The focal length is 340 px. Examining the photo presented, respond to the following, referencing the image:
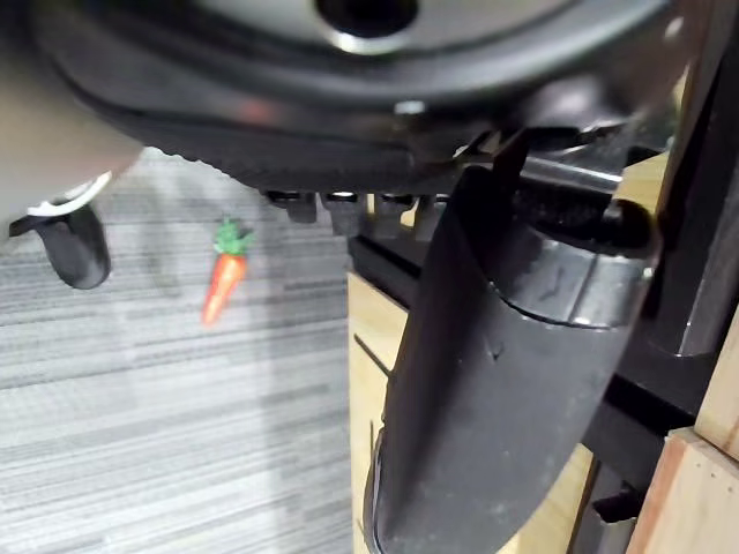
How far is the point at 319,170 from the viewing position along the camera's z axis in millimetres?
63

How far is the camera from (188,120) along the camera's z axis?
0.05m

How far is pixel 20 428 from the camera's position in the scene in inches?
23.03

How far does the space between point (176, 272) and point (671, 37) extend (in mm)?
673

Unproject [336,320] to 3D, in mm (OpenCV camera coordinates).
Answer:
(-98, 52, 725)

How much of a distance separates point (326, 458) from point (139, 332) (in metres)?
0.50

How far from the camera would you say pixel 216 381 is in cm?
68.3

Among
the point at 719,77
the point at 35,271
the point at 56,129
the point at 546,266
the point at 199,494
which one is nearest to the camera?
the point at 546,266

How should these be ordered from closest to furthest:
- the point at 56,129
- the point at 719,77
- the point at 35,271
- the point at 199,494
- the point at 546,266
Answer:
1. the point at 546,266
2. the point at 56,129
3. the point at 719,77
4. the point at 35,271
5. the point at 199,494

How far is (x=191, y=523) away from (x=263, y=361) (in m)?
0.42

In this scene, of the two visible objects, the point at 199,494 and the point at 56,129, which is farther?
the point at 199,494

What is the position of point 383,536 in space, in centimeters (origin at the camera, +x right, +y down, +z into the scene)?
(0.0, 5.4, 7.8)

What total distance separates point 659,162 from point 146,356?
737 mm

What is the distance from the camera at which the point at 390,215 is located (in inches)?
5.12

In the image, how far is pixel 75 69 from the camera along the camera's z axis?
0.04 metres

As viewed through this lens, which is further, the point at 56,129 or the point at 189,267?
the point at 189,267

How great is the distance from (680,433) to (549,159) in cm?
18.8

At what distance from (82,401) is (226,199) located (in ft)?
1.43

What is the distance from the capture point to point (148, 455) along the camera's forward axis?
684mm

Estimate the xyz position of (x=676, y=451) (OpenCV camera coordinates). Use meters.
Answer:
(0.143, 0.076, 0.168)

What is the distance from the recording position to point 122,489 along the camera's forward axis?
0.69 m

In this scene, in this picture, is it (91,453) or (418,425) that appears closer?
(418,425)

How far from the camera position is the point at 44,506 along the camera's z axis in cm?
64.3
